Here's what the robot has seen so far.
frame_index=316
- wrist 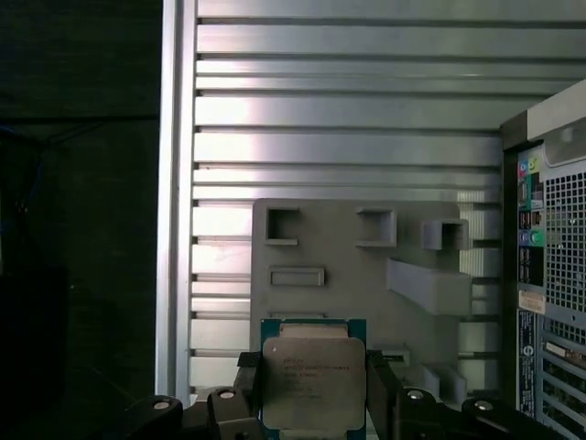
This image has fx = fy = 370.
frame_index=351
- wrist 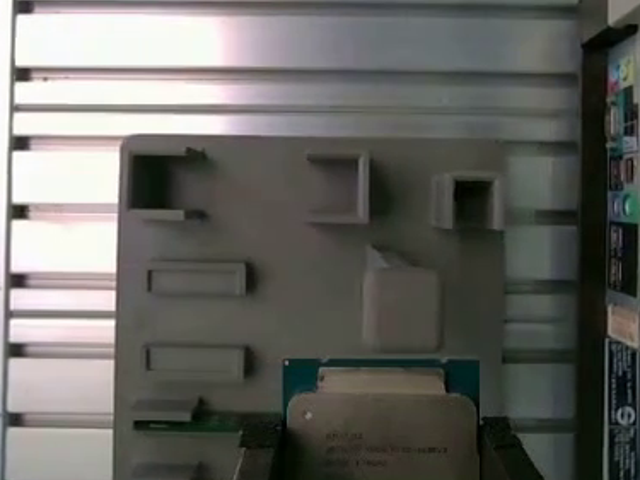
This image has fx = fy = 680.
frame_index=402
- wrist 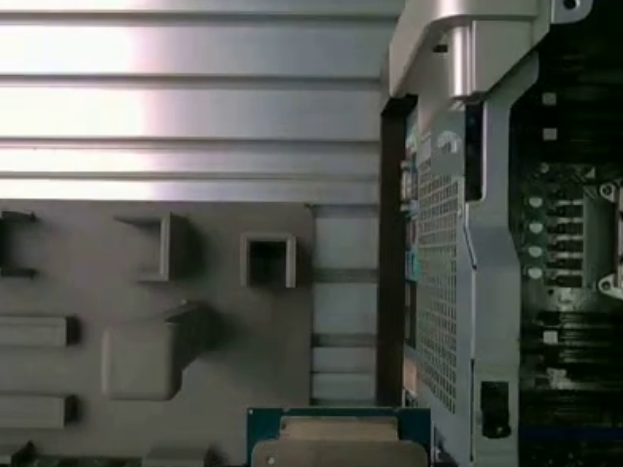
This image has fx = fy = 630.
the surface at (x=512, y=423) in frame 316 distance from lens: 3.9 inches
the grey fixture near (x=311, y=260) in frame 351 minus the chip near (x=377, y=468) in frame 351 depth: 9.1 inches
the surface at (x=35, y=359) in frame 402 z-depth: 14.8 inches
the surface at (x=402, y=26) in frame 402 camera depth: 11.6 inches
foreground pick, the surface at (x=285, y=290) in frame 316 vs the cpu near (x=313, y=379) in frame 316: the cpu near (x=313, y=379) in frame 316
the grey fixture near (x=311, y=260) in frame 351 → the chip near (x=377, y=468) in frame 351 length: 9.2 inches
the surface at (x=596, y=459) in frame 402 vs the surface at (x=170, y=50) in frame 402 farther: the surface at (x=170, y=50) in frame 402
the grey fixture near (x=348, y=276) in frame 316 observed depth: 14.9 inches
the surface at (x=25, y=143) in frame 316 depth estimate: 43.5 inches
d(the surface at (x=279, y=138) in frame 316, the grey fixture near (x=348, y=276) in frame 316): 6.4 inches
